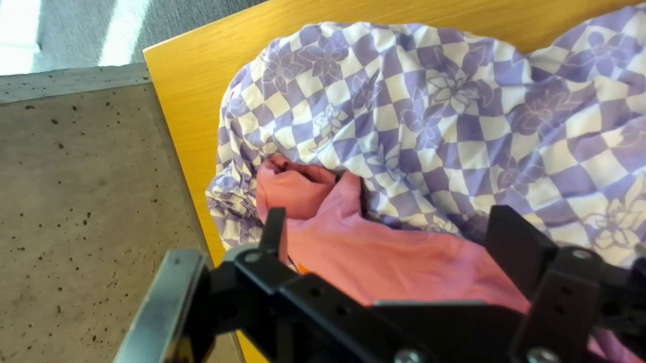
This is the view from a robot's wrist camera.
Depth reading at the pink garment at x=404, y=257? 8.5 inches
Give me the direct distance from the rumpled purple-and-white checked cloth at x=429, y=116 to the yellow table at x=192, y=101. 9.3 inches
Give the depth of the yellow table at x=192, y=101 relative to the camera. 13.9 inches
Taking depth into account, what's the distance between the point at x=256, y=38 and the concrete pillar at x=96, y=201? 7.6 inches
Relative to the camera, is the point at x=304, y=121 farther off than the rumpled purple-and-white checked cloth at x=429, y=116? Yes
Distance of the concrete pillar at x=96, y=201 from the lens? 12.4 inches
